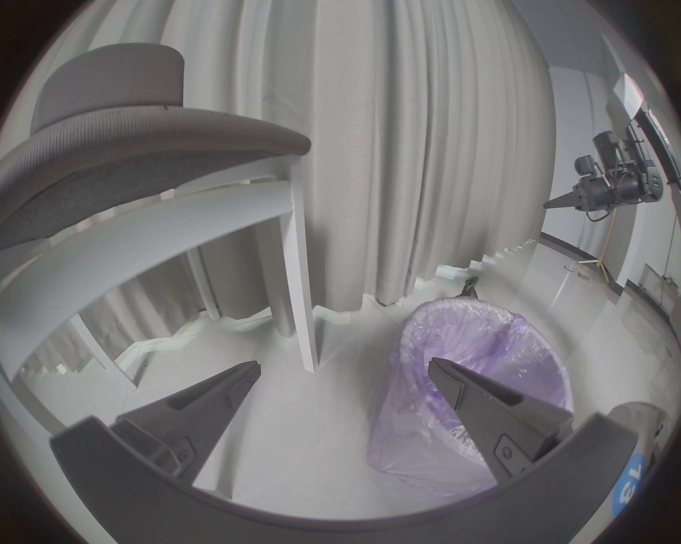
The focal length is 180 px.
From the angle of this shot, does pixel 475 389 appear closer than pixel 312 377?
Yes

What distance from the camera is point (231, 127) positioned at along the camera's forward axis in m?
0.094

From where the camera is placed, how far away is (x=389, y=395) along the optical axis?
0.505 feet

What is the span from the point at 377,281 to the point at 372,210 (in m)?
0.221

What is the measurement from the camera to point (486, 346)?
8.94 inches

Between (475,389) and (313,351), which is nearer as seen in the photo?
(475,389)

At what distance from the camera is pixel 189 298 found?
46.8 centimetres

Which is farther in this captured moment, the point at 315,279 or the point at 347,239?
the point at 315,279

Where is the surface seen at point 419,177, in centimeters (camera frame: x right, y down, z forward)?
(20.5, -24.2, 41.5)

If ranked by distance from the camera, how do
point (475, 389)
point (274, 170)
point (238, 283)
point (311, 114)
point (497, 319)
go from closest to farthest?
1. point (475, 389)
2. point (274, 170)
3. point (497, 319)
4. point (311, 114)
5. point (238, 283)

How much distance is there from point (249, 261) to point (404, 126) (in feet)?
1.678

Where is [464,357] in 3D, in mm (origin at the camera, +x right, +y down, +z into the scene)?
(205, 140, 246)

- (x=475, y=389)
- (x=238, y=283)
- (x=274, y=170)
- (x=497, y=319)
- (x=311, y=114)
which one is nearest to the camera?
(x=475, y=389)

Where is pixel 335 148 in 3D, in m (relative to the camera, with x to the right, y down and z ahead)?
(-0.008, -0.277, 0.362)

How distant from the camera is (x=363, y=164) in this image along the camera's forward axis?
0.365m

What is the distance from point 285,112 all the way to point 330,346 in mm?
541

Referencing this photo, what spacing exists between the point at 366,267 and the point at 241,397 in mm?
540

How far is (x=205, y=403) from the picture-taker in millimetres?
48

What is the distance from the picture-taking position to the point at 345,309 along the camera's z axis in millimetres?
547

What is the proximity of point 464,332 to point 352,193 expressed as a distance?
35.6 cm

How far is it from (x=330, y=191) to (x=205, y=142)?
0.348 m

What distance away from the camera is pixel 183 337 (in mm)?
440

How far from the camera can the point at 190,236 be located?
4.36 inches
